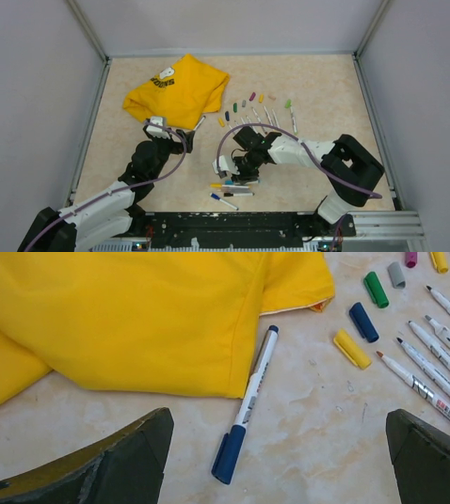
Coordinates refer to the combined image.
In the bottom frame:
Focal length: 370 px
Operator: Please report the distance between the fingertips and the yellow T-shirt located at (x=141, y=268).
Robot: About 182 millimetres.
Operator: Relative to where the hand is now, is the blue-capped pen located at (x=247, y=404) left or right?
Robot: Left.
Operator: Where along the depth axis is the blue-capped pen located at (x=247, y=404), counting from the camera?
Robot: About 277 millimetres.
